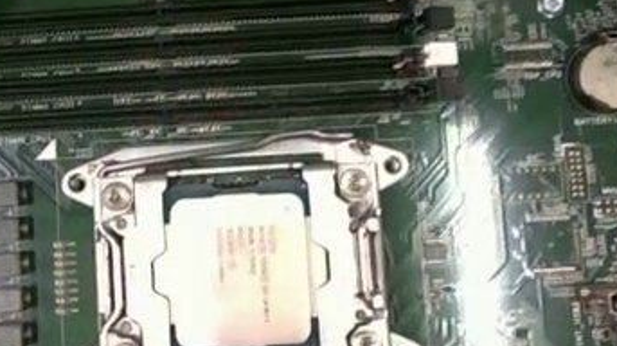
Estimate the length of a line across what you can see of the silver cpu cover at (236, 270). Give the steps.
Real span ≈ 8.3 cm
Opposite edges: (97, 281), (383, 259)
Span in the image = sqrt((383 - 97)^2 + (281 - 259)^2) = 287 px
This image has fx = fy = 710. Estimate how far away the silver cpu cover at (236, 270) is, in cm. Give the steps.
Distance from the camera = focal length * real span / span in the image = 710 * 8.3 / 287 = 20.5 cm
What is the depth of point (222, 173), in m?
0.208
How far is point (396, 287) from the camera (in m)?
0.209
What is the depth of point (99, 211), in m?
0.209
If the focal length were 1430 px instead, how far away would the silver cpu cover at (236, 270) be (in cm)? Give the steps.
Distance from the camera = focal length * real span / span in the image = 1430 * 8.3 / 287 = 41.4 cm
